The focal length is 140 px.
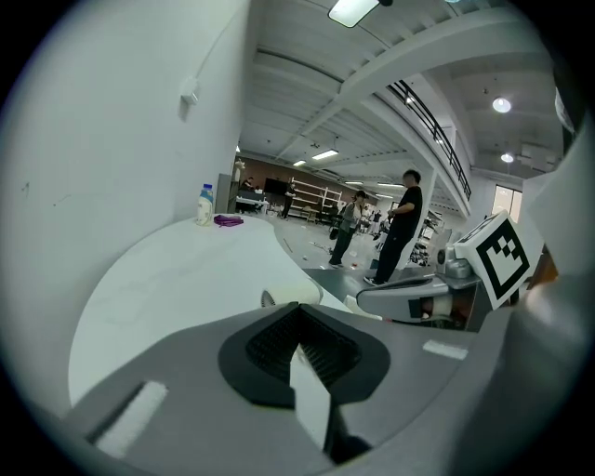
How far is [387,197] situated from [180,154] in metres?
6.252

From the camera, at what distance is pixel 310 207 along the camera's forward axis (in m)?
5.543

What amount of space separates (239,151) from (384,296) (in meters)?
6.252

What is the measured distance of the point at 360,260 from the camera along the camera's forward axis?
138.21 inches

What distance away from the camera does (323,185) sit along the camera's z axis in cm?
565.1

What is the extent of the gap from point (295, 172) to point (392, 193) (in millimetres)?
4008

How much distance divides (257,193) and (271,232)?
161.09 inches

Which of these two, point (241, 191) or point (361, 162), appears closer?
point (361, 162)

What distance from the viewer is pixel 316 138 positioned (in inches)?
128.20

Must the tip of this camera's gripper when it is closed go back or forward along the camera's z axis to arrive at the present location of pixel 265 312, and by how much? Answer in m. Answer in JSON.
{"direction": "back", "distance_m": 0.028}

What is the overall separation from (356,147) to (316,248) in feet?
9.602

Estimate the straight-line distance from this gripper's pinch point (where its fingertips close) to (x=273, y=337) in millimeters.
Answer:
46

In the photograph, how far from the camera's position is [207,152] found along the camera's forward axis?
32.90 inches

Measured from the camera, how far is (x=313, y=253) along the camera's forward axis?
131.70 inches

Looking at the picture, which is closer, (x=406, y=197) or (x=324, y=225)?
(x=406, y=197)

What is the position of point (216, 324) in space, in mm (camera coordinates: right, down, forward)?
(-43, 48, 61)

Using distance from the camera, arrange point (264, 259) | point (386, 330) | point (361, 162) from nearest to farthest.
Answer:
point (386, 330) → point (264, 259) → point (361, 162)

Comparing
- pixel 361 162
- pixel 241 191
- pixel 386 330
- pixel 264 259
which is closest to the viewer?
pixel 386 330

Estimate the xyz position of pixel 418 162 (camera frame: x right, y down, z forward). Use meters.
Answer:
(2.614, -1.548, 2.219)

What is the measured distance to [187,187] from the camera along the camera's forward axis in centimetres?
65.8

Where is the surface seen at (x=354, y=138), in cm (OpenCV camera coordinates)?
(137.9, -226.3, 279.1)

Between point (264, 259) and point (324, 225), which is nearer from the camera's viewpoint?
point (264, 259)

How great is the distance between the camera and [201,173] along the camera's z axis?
2.721 ft

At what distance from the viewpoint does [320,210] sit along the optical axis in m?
5.560

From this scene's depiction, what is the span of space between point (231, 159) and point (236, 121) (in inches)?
22.70

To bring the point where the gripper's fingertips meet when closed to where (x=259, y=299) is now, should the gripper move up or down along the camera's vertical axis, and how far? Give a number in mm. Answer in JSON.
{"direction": "down", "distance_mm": 96}

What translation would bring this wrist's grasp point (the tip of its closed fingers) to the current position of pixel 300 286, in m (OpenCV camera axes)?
(0.001, 0.049, 0.155)
